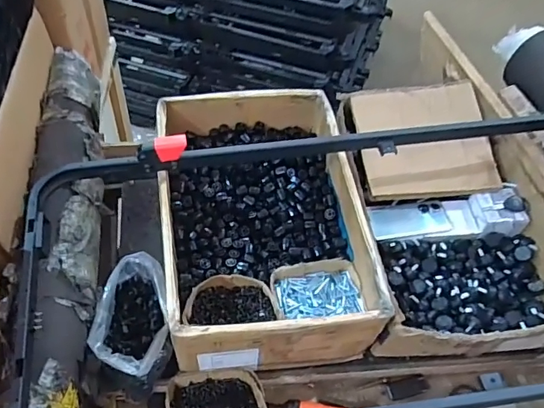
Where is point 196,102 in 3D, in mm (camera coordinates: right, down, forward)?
(-163, -203, 1020)

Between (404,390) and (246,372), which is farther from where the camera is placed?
(404,390)

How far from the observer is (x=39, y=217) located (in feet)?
2.40

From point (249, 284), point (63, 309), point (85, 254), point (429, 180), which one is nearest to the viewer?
point (63, 309)

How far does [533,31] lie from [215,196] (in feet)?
2.77

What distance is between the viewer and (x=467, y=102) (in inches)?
43.26

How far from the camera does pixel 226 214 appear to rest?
96.2cm

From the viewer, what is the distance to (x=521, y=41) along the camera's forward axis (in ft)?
4.14

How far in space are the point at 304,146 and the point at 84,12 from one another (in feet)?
2.06

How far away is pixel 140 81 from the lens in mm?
2015

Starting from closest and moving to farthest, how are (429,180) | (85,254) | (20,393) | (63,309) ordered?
(20,393) → (63,309) → (85,254) → (429,180)

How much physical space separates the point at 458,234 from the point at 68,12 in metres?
0.94

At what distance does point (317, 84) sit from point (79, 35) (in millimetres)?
739

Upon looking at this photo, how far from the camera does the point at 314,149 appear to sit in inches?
39.37

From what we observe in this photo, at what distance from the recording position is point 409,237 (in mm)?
960

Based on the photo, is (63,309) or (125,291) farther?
(125,291)

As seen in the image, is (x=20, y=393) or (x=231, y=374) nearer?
(x=20, y=393)

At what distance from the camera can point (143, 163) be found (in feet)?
2.70

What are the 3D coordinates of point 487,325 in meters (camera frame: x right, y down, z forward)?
(0.369, 0.215, 0.853)

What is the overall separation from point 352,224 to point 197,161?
0.34 metres

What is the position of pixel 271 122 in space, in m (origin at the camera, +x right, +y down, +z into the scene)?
(-0.008, -0.168, 1.076)

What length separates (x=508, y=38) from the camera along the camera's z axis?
1.30 meters

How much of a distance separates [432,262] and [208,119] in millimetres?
534
